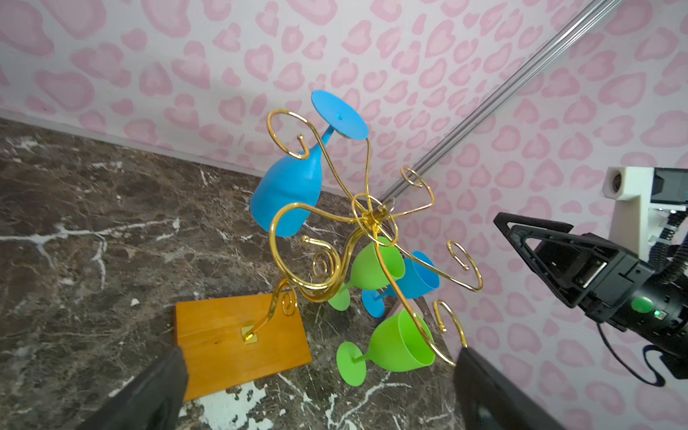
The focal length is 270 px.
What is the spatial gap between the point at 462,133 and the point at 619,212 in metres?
0.617

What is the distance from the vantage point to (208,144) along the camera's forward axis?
59.1cm

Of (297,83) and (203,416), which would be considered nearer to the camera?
(203,416)

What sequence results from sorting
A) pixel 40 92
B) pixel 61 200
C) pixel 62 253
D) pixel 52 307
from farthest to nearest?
pixel 40 92 → pixel 61 200 → pixel 62 253 → pixel 52 307

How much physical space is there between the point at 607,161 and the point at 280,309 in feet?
2.559

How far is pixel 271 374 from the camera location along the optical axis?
1.419 feet

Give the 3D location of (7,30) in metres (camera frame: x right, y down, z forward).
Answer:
(-0.467, -0.240, 0.326)

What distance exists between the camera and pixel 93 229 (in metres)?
0.376

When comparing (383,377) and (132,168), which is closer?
(132,168)

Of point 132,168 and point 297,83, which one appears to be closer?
point 132,168

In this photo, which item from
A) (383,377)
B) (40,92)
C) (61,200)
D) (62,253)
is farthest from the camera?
(383,377)

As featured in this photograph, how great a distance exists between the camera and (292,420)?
428mm

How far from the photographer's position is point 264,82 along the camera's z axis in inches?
20.99

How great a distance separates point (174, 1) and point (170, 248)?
14.20 inches

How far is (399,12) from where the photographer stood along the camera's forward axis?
536 millimetres

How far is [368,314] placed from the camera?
661 mm

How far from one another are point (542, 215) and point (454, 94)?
369 millimetres

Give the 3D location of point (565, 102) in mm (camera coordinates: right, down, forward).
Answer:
(546, -263, 734)

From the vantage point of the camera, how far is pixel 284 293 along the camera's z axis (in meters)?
0.514

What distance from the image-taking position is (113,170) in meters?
0.441

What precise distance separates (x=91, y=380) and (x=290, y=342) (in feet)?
0.876

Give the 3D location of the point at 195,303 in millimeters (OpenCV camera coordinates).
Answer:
(-228, 126, 401)

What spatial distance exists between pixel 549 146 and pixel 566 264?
1.745ft
